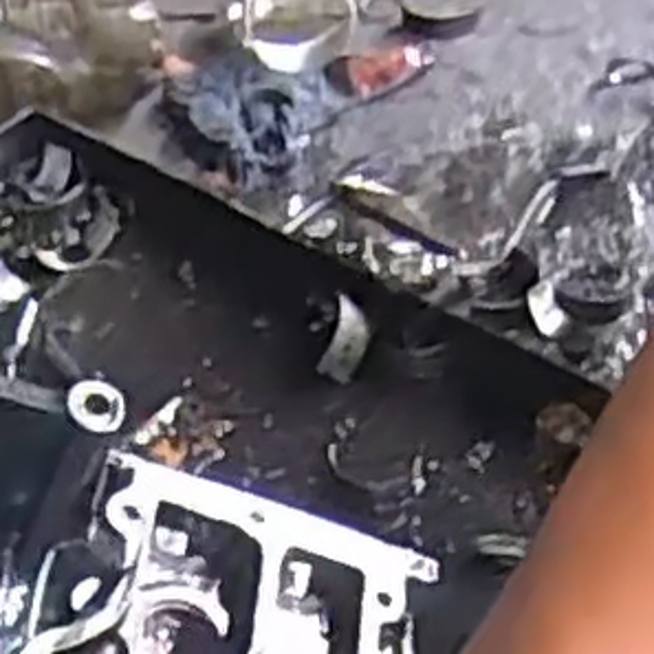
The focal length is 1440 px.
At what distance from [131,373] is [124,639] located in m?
0.448

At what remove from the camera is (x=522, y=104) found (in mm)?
1239

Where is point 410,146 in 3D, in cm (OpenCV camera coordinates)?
(6.9, -15.0, 120.8)

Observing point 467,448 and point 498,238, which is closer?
point 467,448

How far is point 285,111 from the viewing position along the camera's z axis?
122.9 centimetres

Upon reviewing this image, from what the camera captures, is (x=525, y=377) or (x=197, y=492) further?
(x=525, y=377)

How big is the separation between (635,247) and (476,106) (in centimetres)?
22.0

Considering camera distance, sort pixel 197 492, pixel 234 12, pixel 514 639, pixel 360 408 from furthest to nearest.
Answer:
1. pixel 234 12
2. pixel 360 408
3. pixel 197 492
4. pixel 514 639

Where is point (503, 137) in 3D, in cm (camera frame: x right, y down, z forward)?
(14.5, -15.6, 120.7)

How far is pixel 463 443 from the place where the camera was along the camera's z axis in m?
0.939

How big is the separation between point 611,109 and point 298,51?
0.273 meters

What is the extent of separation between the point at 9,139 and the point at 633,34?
22.20 inches

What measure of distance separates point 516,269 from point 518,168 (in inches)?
4.78

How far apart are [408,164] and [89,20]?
11.13 inches

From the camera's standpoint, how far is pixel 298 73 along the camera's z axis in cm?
126.3

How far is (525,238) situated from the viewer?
3.644 ft

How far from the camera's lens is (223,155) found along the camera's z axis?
46.66 inches

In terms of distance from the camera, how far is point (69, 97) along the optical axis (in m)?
1.183

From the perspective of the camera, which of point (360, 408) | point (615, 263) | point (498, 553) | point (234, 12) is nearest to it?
point (498, 553)

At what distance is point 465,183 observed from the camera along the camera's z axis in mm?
1164

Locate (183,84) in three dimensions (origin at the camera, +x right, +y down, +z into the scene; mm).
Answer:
(-126, -211, 1261)

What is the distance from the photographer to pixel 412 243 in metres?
1.075

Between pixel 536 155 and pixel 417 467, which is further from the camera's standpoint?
pixel 536 155
